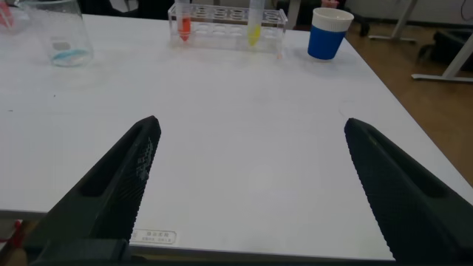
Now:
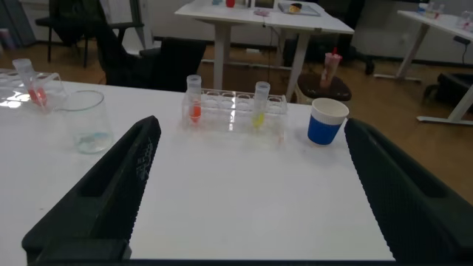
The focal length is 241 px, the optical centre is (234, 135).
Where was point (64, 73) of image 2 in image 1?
hidden
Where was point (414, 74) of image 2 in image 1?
[409, 35]
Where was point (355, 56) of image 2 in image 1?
hidden
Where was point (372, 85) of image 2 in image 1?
[366, 46]
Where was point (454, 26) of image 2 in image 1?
out of view
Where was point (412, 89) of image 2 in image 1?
[407, 49]
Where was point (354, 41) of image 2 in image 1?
[348, 2]
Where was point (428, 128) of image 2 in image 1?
[422, 86]
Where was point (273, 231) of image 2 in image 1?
[275, 128]
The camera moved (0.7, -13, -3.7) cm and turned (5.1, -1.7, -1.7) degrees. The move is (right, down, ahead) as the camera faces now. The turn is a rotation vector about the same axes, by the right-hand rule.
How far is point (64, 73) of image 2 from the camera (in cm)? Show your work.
Same point in image 1: hidden, so can't triangulate
Estimated depth ~ 235.1 cm
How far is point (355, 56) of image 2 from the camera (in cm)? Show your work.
Same point in image 1: hidden, so can't triangulate
Estimated depth ~ 294.2 cm
